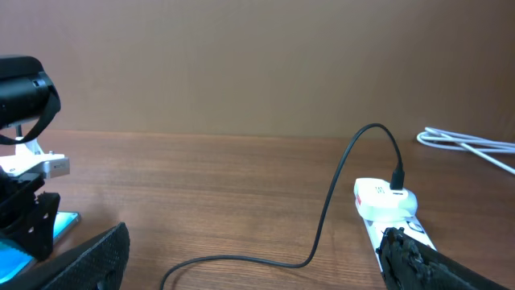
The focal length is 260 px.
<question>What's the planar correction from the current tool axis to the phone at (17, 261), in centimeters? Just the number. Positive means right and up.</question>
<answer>-27.9, -18.0</answer>
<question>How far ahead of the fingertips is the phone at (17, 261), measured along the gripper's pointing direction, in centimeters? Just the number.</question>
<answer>14.6</answer>
